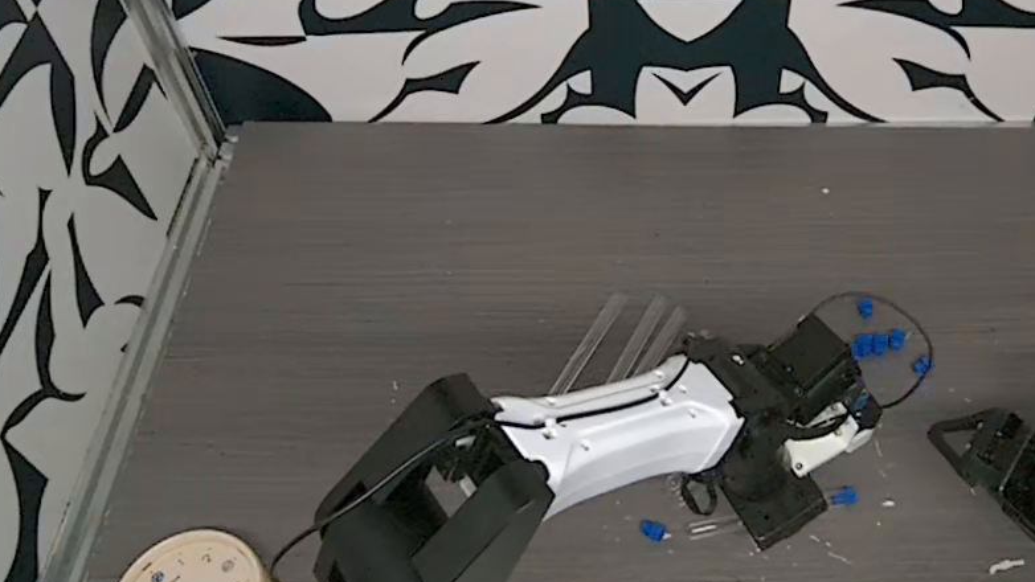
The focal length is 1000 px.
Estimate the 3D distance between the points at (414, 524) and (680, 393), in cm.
18.6
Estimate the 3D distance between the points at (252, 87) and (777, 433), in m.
0.875
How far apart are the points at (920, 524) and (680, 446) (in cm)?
41.2
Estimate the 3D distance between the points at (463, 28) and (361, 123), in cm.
21.0
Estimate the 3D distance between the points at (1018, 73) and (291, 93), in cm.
90.1
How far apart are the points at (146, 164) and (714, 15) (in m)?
0.662
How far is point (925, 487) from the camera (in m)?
0.937
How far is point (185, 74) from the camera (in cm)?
118.8
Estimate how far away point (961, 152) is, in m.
1.260
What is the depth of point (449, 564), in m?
0.499
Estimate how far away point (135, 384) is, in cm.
106.3
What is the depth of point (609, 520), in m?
0.920
